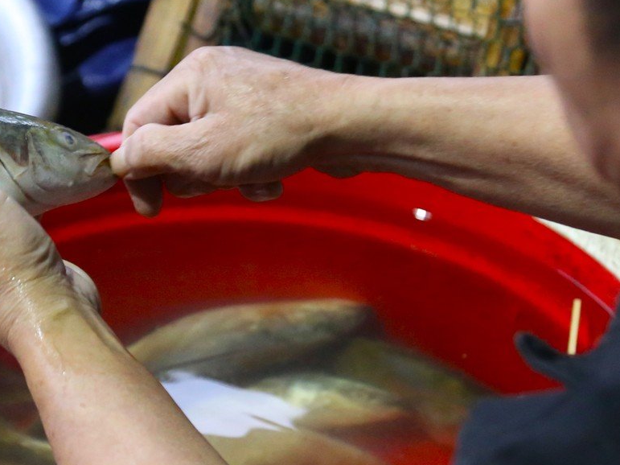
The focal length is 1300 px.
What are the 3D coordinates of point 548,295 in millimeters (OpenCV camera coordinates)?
(451, 120, 2512)

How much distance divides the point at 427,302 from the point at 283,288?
0.31m

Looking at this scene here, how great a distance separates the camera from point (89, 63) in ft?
12.6

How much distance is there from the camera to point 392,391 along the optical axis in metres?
2.62

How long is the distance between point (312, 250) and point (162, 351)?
42 centimetres

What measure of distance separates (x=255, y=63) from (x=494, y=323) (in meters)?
0.93

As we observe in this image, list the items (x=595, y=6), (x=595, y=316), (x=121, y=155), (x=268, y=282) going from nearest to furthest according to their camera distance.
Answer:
(x=595, y=6) < (x=121, y=155) < (x=595, y=316) < (x=268, y=282)

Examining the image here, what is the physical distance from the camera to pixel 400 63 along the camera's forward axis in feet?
10.8

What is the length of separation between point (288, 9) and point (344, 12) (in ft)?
0.47

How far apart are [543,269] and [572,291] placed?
0.32 ft

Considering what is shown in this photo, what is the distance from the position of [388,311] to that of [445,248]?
186 mm

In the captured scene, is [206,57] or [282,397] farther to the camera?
[282,397]

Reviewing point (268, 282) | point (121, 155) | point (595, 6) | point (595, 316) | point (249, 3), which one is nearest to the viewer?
point (595, 6)

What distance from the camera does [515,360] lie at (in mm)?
2581

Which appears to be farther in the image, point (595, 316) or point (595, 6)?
point (595, 316)

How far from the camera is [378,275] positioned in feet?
9.16

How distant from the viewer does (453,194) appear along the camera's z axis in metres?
2.58

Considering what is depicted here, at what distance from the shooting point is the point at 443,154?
2014 millimetres

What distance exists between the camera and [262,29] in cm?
333

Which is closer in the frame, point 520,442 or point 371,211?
point 520,442

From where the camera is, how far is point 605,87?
3.20 ft

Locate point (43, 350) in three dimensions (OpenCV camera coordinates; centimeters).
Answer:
(-30, 13, 145)

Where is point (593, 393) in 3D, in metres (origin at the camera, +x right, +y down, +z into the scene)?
(0.21, 0.12, 0.97)
